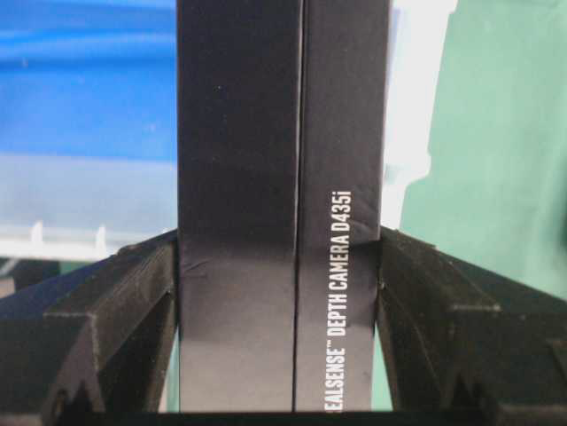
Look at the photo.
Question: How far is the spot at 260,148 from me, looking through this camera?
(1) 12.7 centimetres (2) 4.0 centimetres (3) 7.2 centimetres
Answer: 1

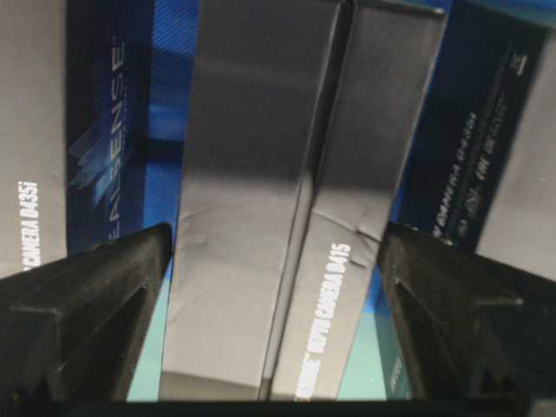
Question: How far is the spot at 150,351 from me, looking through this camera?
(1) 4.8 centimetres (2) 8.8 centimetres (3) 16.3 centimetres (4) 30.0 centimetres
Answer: 4

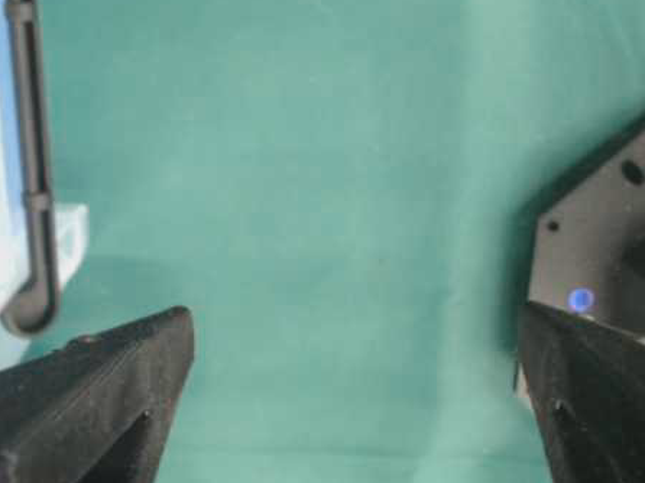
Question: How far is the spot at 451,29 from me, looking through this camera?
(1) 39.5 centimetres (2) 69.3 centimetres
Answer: 1

